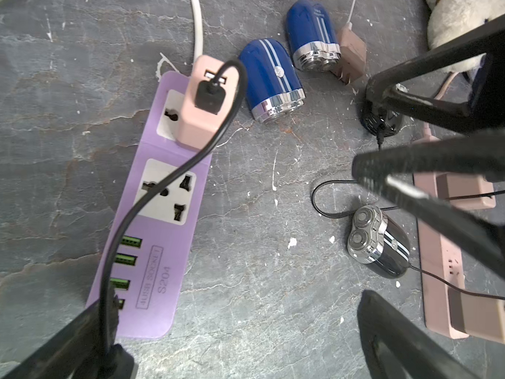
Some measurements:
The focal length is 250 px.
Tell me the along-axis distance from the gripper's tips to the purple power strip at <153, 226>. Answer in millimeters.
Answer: 58 millimeters
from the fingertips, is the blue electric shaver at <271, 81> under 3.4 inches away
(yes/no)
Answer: no
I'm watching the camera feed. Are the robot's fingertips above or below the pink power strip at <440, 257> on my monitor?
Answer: below
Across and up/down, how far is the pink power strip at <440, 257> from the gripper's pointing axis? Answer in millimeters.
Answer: 243 millimeters to the right / 132 millimeters down
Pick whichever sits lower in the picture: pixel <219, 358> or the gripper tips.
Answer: pixel <219, 358>
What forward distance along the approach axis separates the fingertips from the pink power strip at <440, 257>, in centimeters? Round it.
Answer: 16 centimeters
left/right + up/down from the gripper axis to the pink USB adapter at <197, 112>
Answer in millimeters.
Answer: 22 millimeters to the left / 54 millimeters up
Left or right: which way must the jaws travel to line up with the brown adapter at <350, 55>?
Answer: right
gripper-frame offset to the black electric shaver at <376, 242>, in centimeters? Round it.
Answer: 13 centimeters to the right / 8 centimeters down / 12 centimeters forward
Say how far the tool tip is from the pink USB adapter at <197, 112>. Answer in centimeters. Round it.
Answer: 9 centimeters
